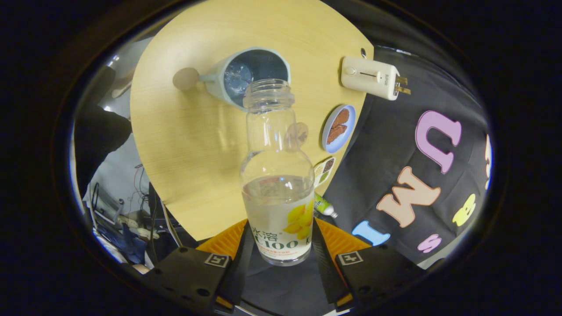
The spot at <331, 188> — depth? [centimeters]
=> 91.3
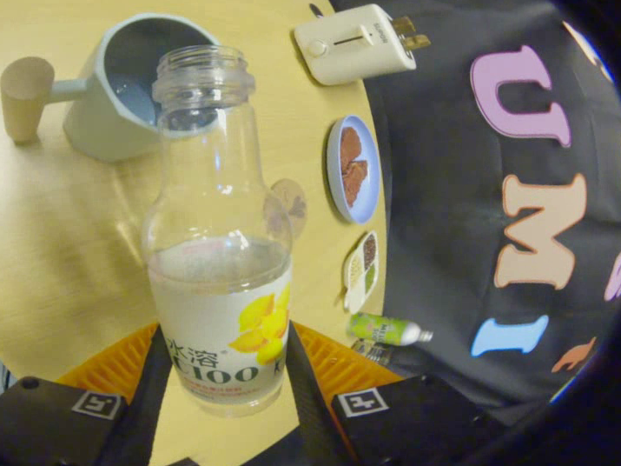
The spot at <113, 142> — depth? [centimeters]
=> 12.7
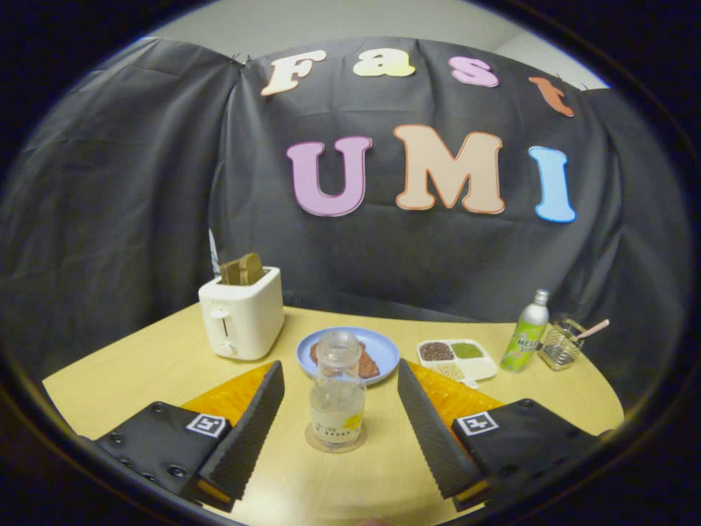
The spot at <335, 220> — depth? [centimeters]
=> 73.1
